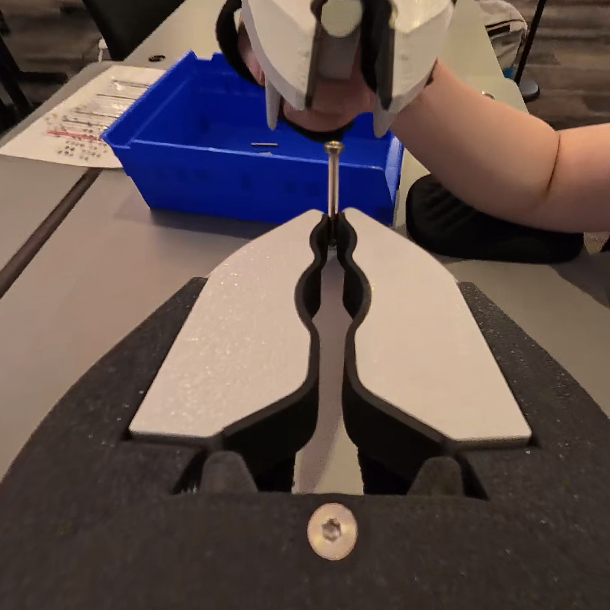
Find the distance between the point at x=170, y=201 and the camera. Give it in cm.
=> 46.5 cm
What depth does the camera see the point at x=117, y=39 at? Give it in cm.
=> 100.2 cm
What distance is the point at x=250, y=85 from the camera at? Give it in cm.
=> 52.6 cm
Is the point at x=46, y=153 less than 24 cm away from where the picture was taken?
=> No
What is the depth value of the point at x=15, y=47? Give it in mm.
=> 2484 mm
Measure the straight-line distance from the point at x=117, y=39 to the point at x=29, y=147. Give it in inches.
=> 25.2 in
